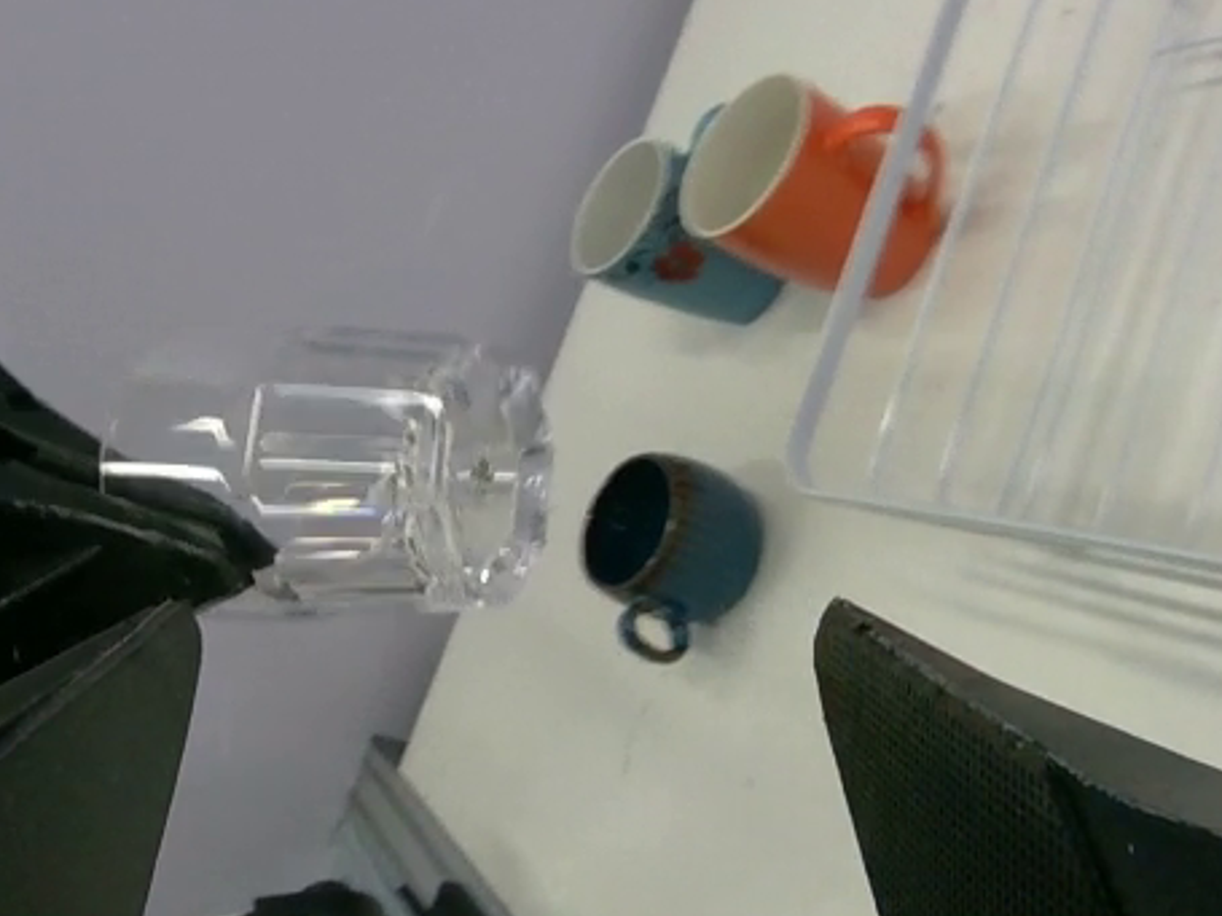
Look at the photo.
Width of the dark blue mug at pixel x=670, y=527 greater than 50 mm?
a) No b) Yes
b
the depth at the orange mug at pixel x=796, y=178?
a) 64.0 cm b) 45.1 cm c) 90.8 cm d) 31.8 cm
b
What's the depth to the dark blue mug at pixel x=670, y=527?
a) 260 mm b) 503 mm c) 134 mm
b
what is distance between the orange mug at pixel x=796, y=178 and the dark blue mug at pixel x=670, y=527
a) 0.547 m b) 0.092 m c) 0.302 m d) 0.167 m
d
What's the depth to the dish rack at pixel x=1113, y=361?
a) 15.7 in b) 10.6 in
a
